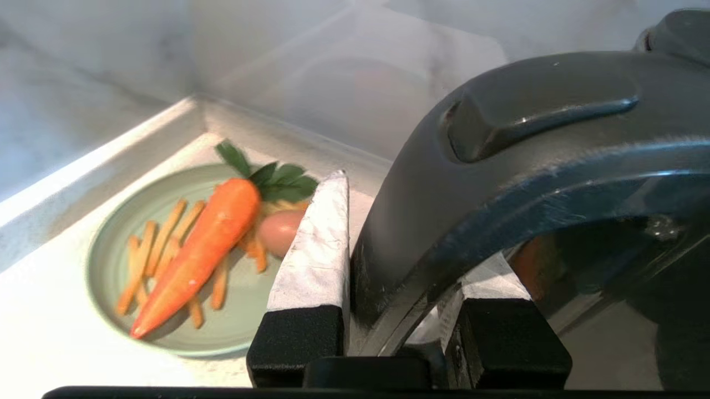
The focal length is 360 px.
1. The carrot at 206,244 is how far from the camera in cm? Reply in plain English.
28.9 centimeters from the camera.
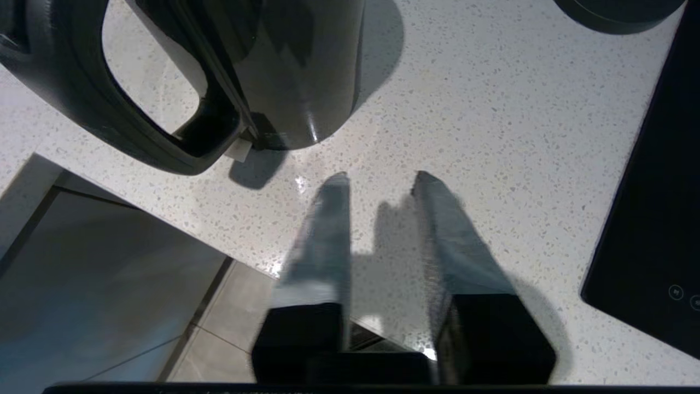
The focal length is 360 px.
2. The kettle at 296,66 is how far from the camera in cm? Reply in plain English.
19.9 centimeters from the camera.
